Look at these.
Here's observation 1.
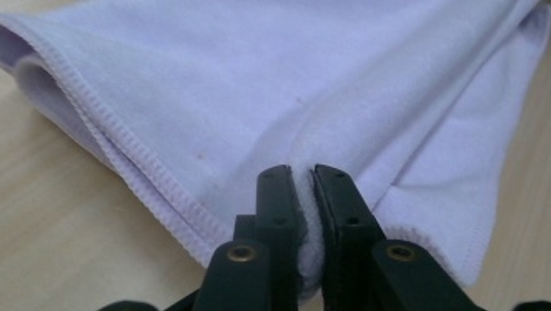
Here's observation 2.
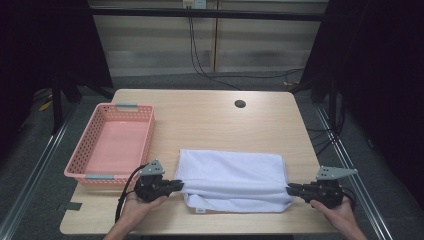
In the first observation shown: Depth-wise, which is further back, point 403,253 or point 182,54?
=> Point 182,54 is more distant.
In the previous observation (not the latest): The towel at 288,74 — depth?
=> I'd estimate 19.3 cm.
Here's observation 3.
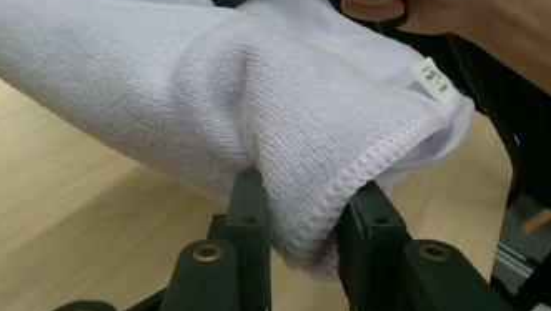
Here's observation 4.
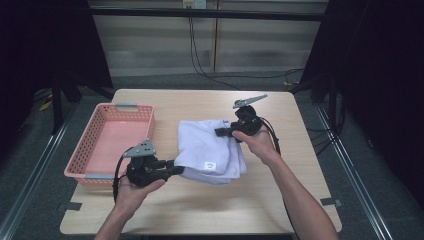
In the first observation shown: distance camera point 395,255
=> About 7.1 cm from the camera.
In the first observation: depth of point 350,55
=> 20.9 cm from the camera.
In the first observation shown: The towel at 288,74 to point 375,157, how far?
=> I'd say 6.6 cm.
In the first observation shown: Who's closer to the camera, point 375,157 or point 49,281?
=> The closer one is point 49,281.
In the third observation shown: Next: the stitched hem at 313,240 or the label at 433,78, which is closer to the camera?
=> The stitched hem.
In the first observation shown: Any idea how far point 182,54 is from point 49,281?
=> Looks like 11.7 cm.
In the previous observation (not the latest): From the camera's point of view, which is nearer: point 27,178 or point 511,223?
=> point 27,178
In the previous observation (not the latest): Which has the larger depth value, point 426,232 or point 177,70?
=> The farther one is point 426,232.
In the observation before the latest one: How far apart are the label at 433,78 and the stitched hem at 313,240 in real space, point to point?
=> 10.0 cm or so.
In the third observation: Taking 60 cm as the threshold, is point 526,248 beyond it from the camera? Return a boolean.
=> True
